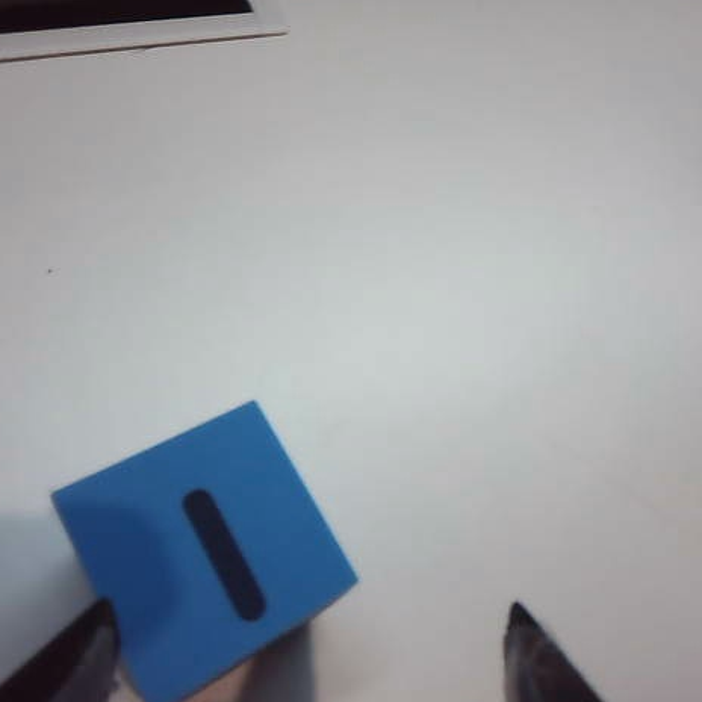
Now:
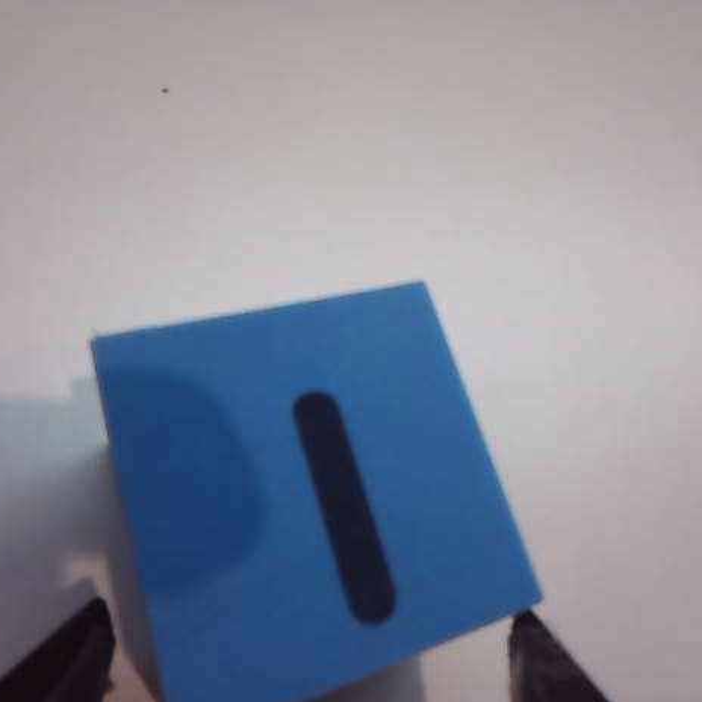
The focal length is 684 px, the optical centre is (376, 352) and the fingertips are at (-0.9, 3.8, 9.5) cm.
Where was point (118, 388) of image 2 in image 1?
[75, 519]
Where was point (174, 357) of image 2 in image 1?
[104, 492]
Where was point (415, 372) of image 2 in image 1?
[257, 462]
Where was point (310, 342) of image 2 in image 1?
[186, 460]
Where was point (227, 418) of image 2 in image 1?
[142, 520]
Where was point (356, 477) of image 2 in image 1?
[229, 537]
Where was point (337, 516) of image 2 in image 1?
[222, 563]
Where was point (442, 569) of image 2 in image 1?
[292, 579]
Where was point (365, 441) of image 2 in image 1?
[231, 513]
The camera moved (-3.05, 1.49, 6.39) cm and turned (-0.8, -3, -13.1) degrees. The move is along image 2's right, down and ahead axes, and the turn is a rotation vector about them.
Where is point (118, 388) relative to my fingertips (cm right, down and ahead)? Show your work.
Match in image 1: (75, 519)
Lens distortion: small
With the camera's turn undone = (75, 519) rotated by (0.8, 3, 13.1) degrees = (89, 439)
Shift in y = 439 - 388 = 51 px
Pixels from centre = 439 - 352 = 87 px
Depth = (focal length * move down - pixels from centre * move ahead) / shift = (684 * 1.49 - 87 * 6.39) / 51 = (1019.16 - 555.93) / 51 = 463.23 / 51 = 9.1 cm
Right of the camera = (x - centre x) * depth / focal length = (118 - 376) * 9.1 / 684 = -3.4 cm
Down from the camera = (y - centre y) * depth / focal length = (388 - 352) * 9.1 / 684 = 0.5 cm
From the fingertips = (right, down, depth) - fingertips = (-3.4, 0.5, 9.1) - (-0.9, 3.8, 9.5) = (-2.5, -3.3, -0.4) cm
Between the fingers? no
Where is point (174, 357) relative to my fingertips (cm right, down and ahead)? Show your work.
Match in image 1: (104, 492)
Lens distortion: small
With the camera's turn undone = (104, 492) rotated by (0.8, 3, 13.1) degrees = (122, 420)
Shift in y = 420 - 357 = 63 px
Pixels from centre = 420 - 352 = 68 px
Depth = (focal length * move down - pixels from centre * move ahead) / shift = (684 * 1.49 - 68 * 6.39) / 63 = (1019.16 - 434.52) / 63 = 584.64 / 63 = 9.3 cm
Right of the camera = (x - centre x) * depth / focal length = (174 - 376) * 9.3 / 684 = -2.7 cm
Down from the camera = (y - centre y) * depth / focal length = (357 - 352) * 9.3 / 684 = 0.1 cm
From the fingertips = (right, down, depth) - fingertips = (-2.7, 0.1, 9.3) - (-0.9, 3.8, 9.5) = (-1.8, -3.7, -0.2) cm
Between the fingers? no
